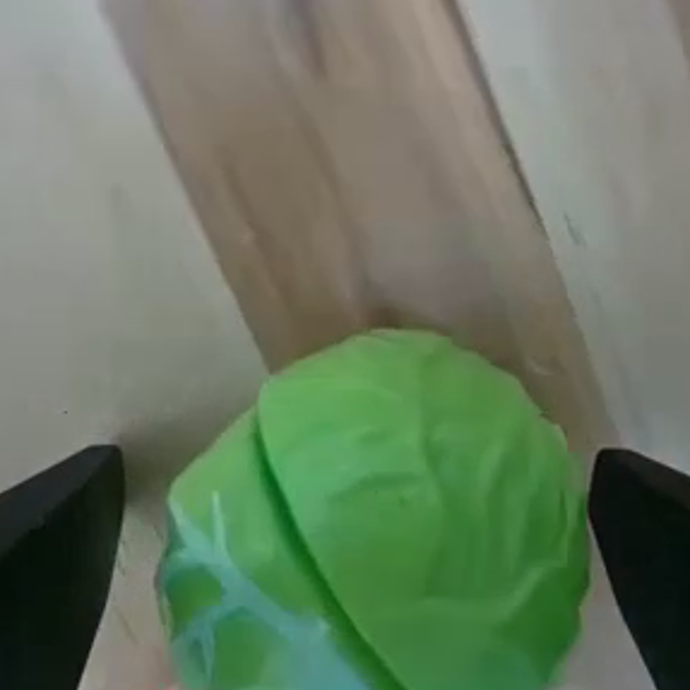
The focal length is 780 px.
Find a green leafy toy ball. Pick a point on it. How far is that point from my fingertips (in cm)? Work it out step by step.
Where the fingertips would meet: pixel (376, 489), depth ≈ 11.0 cm
Green leafy toy ball: pixel (376, 563), depth ≈ 8.3 cm
Forward = object depth - fingertip depth = 8.3 - 11.0 = -2.7 cm
Right of the fingertips ≈ -0.2 cm
Down from the fingertips ≈ 0.3 cm
Distance = sqrt(forward^2 + right^2 + down^2) = sqrt((-2.7)^2 + (-0.2)^2 + 0.3^2) = 2.7 cm
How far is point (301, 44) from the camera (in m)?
0.099
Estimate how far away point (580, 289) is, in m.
0.109
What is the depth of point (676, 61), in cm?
10.5
